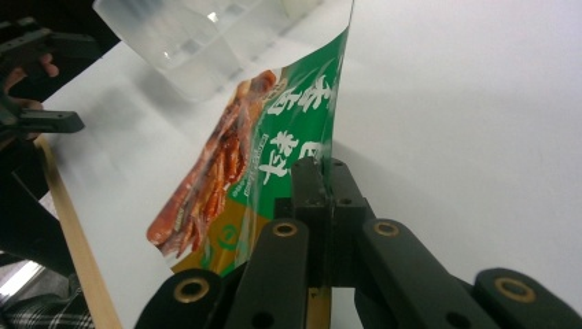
The surface at (357, 39) or the surface at (475, 129), which one's closer?
The surface at (475, 129) is in front.
Work out how far the surface at (94, 221) is from the camera's viewpoint. No need to be exact.
I'd estimate 280 millimeters.
Find the depth of the surface at (283, 19). No need to be exact.
The depth is 310 millimeters.
Work out how far the surface at (408, 66) is from the camera's viewpoint. No need to be exact.
I'd estimate 242 millimeters.
How far from the surface at (468, 150) is the surface at (475, 129)? No need to be exact.
Roughly 17 millimeters.
If I'm looking through this camera, how far away is the surface at (170, 250)? No need to be exact.
223 millimeters, roughly.
Checking: how far is the surface at (468, 150) from my camera right now? No need to be exact.
I'd estimate 190 millimeters.
